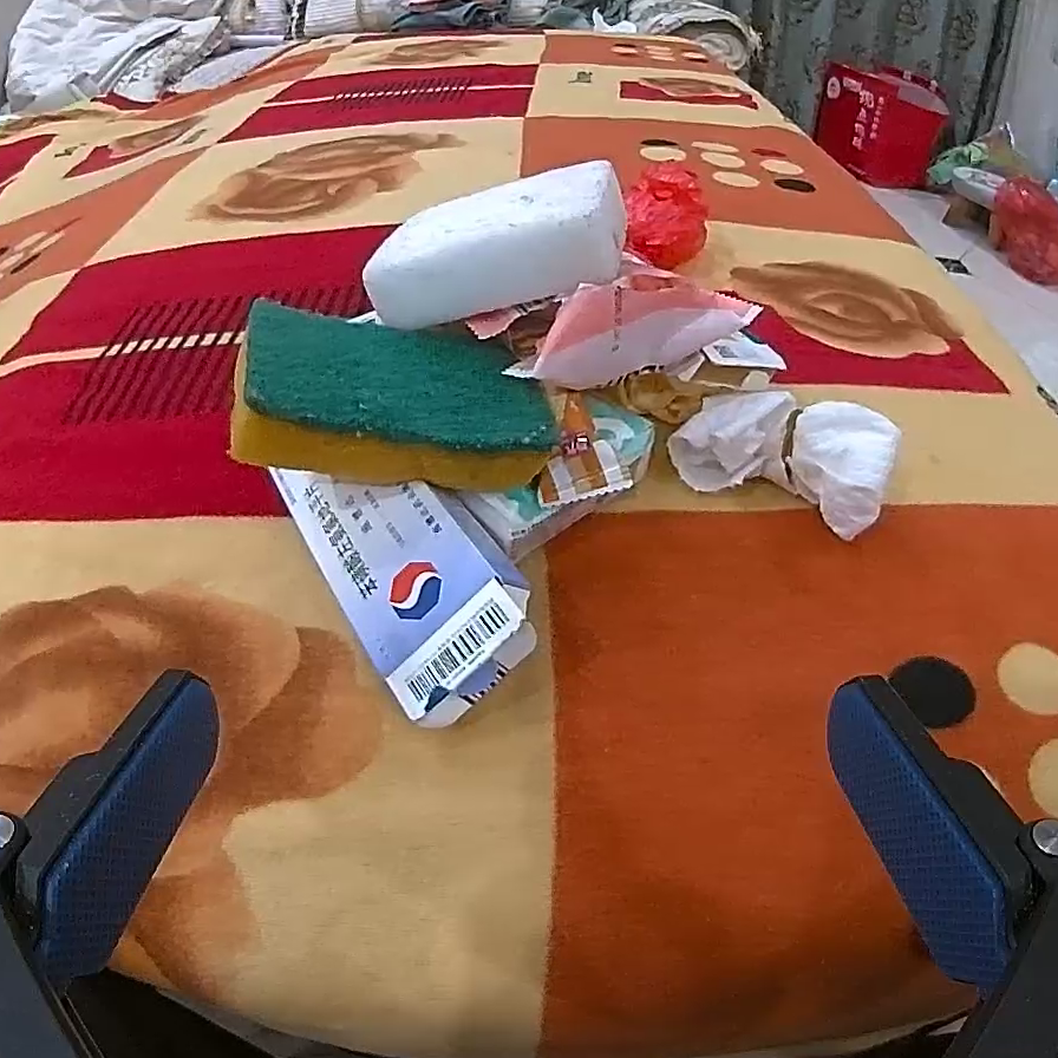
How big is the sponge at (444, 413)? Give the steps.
Real size ≈ 9.7 cm
Edges: (239, 378), (558, 433)
Size in pixels = √((558 - 239)² + (433 - 378)²) = 324 px
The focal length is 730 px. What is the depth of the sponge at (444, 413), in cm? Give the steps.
Depth = focal length · real size / size in pixels = 730 · 9.7 / 324 = 21.9 cm
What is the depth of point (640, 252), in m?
0.38
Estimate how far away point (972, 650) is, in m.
0.22
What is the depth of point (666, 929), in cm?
16.4
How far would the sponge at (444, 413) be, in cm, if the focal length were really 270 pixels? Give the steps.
Depth = focal length · real size / size in pixels = 270 · 9.7 / 324 = 8.1 cm
